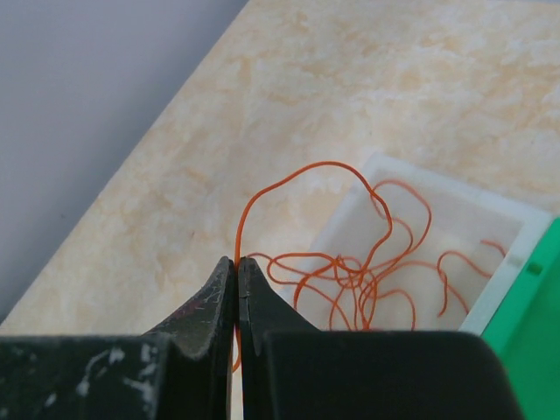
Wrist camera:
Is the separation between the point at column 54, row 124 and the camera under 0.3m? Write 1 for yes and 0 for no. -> 0
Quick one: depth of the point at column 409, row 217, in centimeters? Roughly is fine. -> 34
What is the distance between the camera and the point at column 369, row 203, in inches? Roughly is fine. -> 12
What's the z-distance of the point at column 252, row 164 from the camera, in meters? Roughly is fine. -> 0.45
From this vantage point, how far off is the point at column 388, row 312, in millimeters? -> 314
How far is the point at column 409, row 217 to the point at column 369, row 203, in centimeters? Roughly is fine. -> 6
